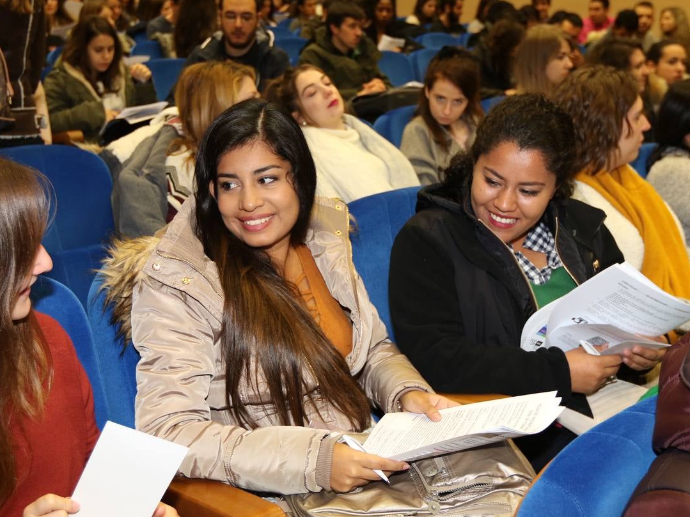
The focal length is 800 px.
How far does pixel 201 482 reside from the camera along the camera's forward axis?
58.4 inches

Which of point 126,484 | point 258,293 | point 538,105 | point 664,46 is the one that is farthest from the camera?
point 664,46

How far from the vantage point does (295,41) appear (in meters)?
7.18

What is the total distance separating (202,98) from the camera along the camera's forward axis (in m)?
2.84

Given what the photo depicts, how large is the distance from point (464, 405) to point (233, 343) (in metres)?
0.50

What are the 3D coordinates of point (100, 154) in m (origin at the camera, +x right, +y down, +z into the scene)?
(-0.99, -0.42, 3.20)

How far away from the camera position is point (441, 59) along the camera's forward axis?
12.1ft

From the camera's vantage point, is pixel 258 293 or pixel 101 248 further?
pixel 101 248

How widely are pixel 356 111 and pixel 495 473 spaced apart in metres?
3.42

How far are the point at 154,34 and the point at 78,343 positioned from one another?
5424 mm

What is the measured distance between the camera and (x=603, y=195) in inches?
105

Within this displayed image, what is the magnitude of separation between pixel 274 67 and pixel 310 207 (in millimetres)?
2917

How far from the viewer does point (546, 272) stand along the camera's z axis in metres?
2.20

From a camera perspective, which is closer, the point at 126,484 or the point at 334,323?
the point at 126,484

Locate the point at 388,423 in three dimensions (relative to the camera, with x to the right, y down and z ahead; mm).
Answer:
(90, 343, 1672)

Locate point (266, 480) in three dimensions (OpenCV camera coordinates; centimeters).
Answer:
(-15, 42, 152)

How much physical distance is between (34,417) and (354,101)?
3702mm

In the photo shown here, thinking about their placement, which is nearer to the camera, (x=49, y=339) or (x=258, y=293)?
(x=49, y=339)

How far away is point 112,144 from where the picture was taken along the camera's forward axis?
321 centimetres

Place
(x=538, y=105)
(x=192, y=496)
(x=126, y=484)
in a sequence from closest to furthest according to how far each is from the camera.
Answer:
(x=126, y=484) → (x=192, y=496) → (x=538, y=105)

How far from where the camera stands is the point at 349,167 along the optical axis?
3.13m

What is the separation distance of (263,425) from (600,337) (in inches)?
33.7

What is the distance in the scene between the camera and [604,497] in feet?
3.94
